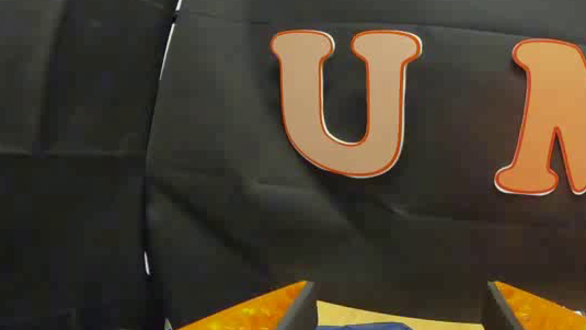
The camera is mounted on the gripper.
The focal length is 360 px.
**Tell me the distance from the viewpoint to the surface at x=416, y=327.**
27.3 in or so.

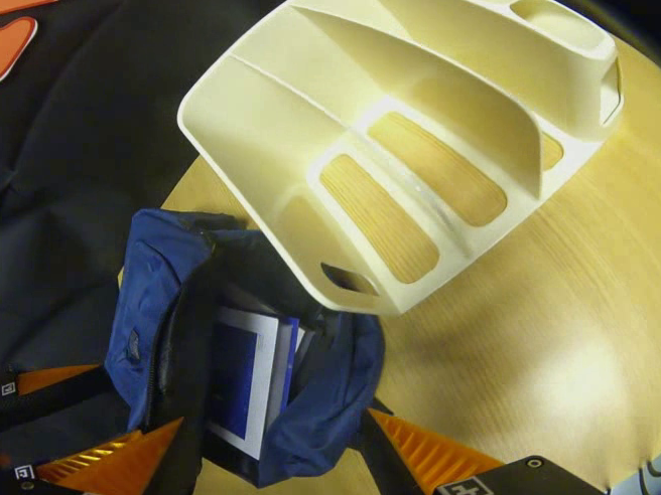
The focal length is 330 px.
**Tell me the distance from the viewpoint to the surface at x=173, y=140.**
18.6 in or so.

